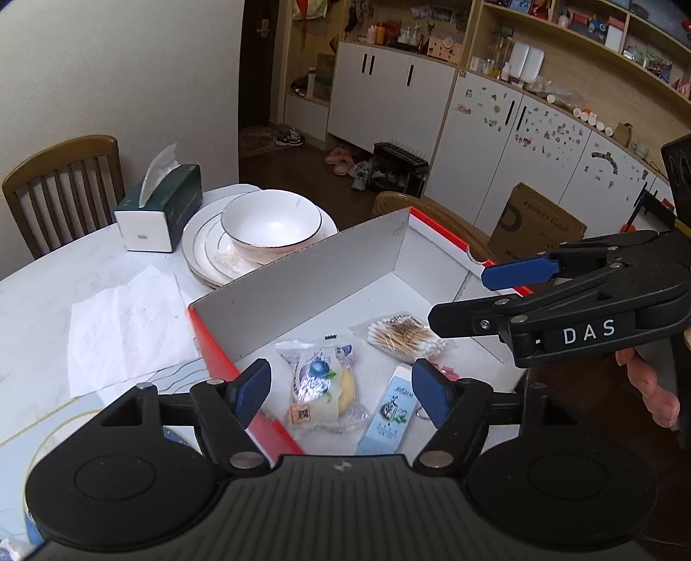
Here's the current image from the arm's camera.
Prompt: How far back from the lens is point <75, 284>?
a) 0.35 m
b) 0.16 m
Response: a

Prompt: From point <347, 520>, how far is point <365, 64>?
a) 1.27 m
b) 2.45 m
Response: b

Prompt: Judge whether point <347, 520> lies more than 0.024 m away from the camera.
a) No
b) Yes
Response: b

